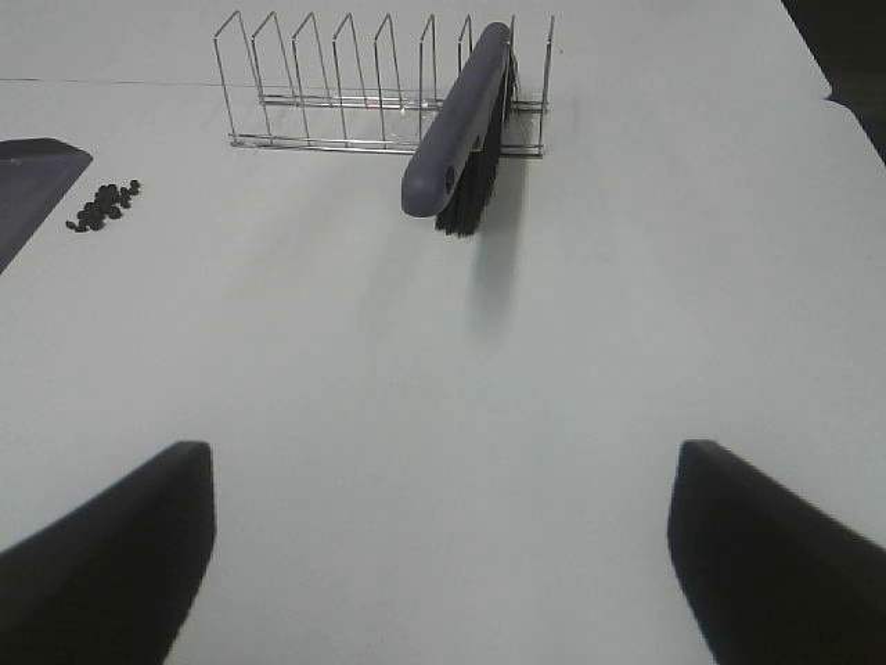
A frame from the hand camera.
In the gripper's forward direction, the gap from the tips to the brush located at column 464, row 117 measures 37.0 cm.
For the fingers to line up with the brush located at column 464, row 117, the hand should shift 2.2 cm right.
